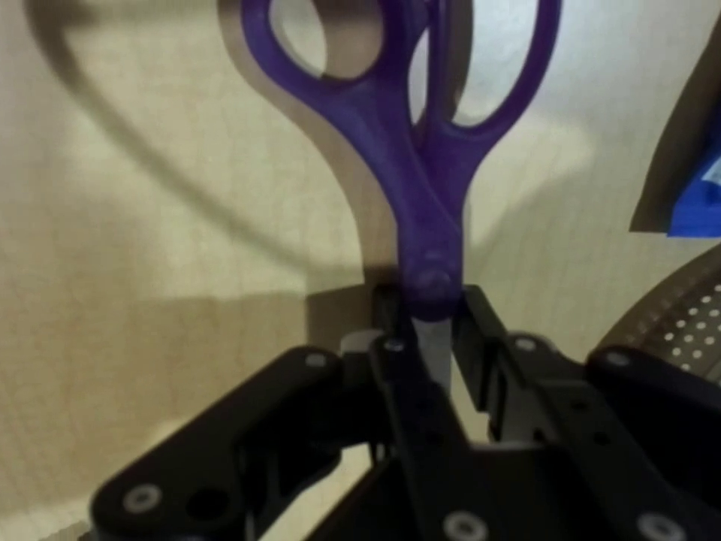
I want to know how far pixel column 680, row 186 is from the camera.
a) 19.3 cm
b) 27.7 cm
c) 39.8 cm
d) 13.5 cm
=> a) 19.3 cm
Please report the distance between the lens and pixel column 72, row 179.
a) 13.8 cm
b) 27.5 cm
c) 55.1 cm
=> a) 13.8 cm
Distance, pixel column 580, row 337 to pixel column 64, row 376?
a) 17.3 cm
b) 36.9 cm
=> a) 17.3 cm
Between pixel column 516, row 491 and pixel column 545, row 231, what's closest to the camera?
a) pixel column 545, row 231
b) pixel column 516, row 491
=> b) pixel column 516, row 491
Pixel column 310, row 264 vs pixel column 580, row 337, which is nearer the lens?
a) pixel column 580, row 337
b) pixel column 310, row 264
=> b) pixel column 310, row 264
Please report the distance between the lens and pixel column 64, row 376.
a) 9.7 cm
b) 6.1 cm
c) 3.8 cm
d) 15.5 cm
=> d) 15.5 cm
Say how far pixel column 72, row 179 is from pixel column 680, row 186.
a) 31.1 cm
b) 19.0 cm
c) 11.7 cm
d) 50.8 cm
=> b) 19.0 cm
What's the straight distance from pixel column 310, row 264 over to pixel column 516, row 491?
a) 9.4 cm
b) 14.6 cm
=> a) 9.4 cm
